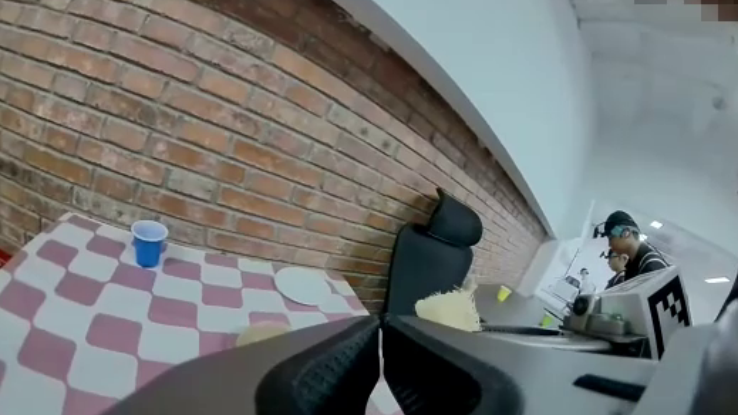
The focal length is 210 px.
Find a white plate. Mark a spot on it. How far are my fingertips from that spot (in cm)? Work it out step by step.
Where the fingertips would meet: pixel (394, 311), depth ≈ 11.0 cm
White plate: pixel (303, 286), depth ≈ 55.5 cm
Forward = object depth - fingertip depth = 55.5 - 11.0 = 44.5 cm
Right of the fingertips ≈ -21.6 cm
Down from the fingertips ≈ 14.8 cm
Distance = sqrt(forward^2 + right^2 + down^2) = sqrt(44.5^2 + (-21.6)^2 + 14.8^2) = 51.6 cm
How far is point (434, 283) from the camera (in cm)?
80.5
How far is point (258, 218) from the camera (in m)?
0.531
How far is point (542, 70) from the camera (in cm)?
77.8
